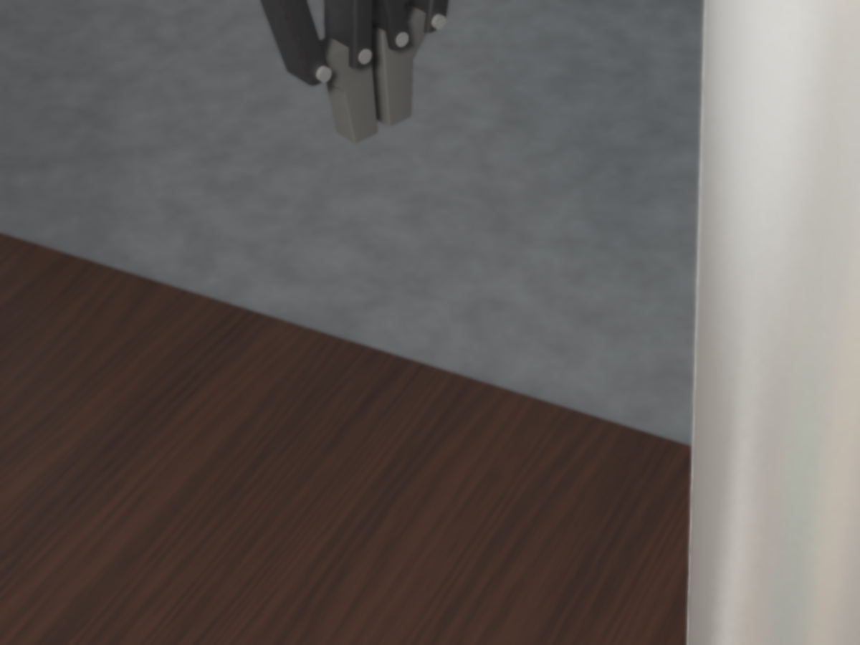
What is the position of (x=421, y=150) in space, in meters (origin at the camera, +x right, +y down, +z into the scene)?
(-0.014, -0.292, 2.422)

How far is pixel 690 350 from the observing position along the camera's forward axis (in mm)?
1980

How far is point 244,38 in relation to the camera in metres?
2.771

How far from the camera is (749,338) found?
0.133 metres

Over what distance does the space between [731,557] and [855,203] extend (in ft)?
0.146

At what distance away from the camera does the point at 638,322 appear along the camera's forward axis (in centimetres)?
203.3

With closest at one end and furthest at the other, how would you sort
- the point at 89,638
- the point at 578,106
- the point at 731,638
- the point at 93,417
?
the point at 731,638 → the point at 89,638 → the point at 93,417 → the point at 578,106

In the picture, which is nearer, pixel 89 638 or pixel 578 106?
pixel 89 638

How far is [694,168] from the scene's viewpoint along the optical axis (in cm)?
234.7

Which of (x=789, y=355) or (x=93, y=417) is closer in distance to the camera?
(x=789, y=355)

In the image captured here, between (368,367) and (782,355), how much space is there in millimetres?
652

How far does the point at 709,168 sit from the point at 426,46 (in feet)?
8.649

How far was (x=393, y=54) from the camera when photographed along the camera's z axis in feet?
1.431

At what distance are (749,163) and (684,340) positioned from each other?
190.0 cm

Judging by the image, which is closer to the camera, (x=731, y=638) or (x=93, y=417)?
(x=731, y=638)

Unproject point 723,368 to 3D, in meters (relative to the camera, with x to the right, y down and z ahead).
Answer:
(0.029, 0.004, 0.139)

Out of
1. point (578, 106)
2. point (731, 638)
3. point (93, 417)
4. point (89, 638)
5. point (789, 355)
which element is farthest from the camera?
point (578, 106)

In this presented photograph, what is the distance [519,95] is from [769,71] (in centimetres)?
247.1

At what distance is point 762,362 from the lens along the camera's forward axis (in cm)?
13.3

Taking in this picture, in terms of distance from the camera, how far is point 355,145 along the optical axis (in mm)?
2440

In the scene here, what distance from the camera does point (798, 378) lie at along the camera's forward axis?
130 millimetres

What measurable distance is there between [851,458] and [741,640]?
1.15 inches

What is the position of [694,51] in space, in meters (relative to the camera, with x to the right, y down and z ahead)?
(0.491, -0.503, 2.663)
